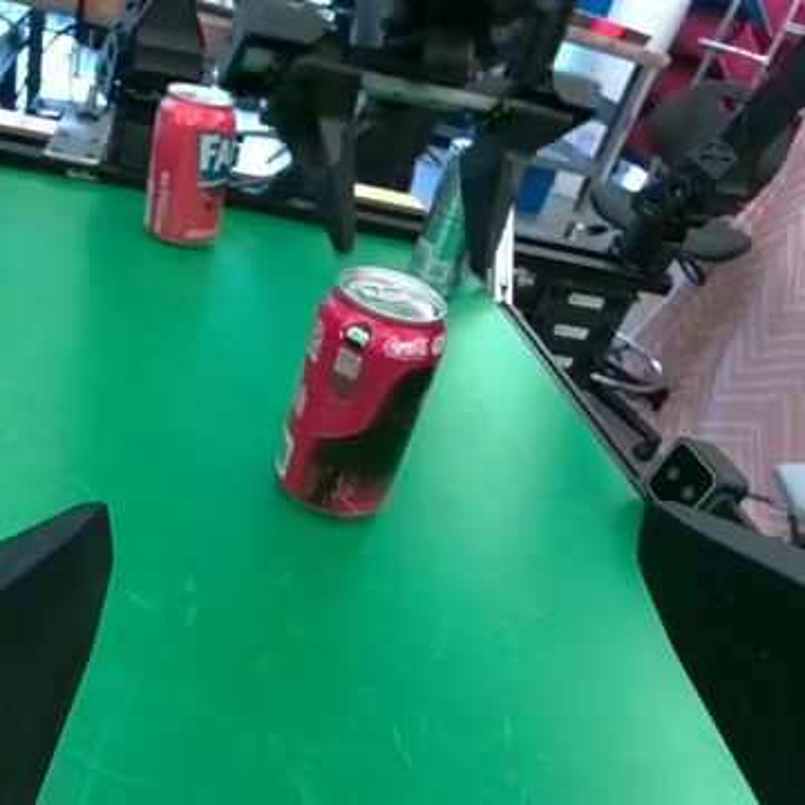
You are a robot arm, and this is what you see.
* **gripper tip distance to the red cylindrical metal soda can at pixel (376, 343):** 233 millimetres
